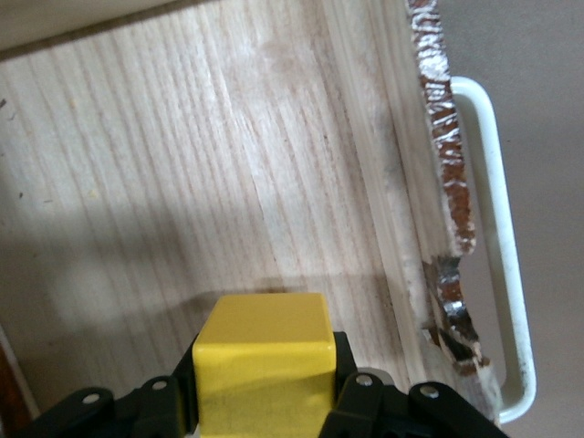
Operator: Estimate how far from the lens the handle at [498, 237] is. In centimeters, please. Roughly is fine.
Robot: Approx. 15 cm
Operator: The yellow block at [264, 359] is how far from the camera (centimeters)? Roughly is fine.
Robot: Approx. 12 cm
Operator: In terms of distance to the camera, which is greater: point [380, 83] or point [83, 22]?
Robot: Point [83, 22]
Operator: Which is closest to the camera between point [114, 158] and point [568, 319]?
Robot: Point [114, 158]
Operator: What is the depth value of point [282, 381] (centimeters)? Roughly is fine.
Robot: Approx. 12 cm
Operator: At what distance from the camera does point [368, 221] appear (centimeters)? Roughly is fine.
Robot: Approx. 17 cm
Operator: Depth estimate for point [66, 265], please. In centimeters, please. Roughly is fine.
Robot: Approx. 18 cm
Operator: The handle at [498, 237] from the yellow block at [264, 359], distance (centimeters)? Roughly is fine.
Robot: Approx. 11 cm
